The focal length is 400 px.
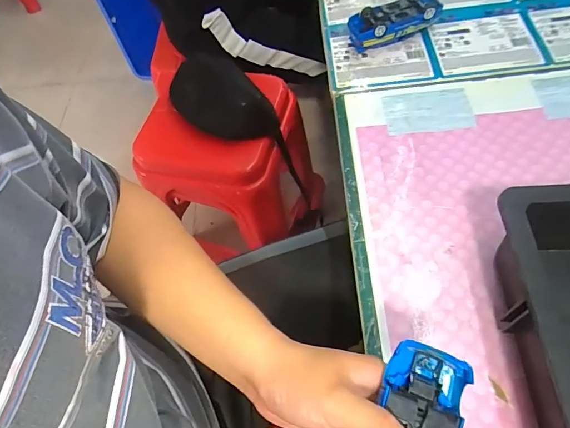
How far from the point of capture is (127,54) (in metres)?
1.652

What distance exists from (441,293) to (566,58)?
0.438 metres

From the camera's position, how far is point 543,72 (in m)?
0.561

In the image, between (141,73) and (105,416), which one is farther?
(141,73)

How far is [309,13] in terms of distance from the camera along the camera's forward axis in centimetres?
109.5

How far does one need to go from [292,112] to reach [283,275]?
1.751ft

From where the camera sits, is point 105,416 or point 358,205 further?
point 358,205

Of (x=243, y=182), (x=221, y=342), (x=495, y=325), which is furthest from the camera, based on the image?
(x=243, y=182)

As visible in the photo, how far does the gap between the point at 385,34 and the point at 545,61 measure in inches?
9.28

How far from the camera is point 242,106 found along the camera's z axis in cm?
76.1

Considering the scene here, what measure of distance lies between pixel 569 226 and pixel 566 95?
24.9 cm

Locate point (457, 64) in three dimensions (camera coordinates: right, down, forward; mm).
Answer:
(252, -219, 580)

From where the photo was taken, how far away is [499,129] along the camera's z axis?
50.8cm

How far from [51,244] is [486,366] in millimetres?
369

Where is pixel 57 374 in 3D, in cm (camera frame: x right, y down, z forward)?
(-12.4, 8.7, 21.4)

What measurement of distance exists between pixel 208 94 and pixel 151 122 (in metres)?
0.155

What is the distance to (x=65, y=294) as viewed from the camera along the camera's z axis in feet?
0.762

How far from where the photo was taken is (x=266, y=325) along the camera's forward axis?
1.022 feet

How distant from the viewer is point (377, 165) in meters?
0.483

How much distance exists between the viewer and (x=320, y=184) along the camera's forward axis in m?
1.237

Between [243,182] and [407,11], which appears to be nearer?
[407,11]

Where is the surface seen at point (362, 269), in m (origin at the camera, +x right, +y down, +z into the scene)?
(0.083, 0.059, 0.422)

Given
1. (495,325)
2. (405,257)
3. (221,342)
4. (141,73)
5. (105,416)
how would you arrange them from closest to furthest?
(105,416)
(221,342)
(495,325)
(405,257)
(141,73)
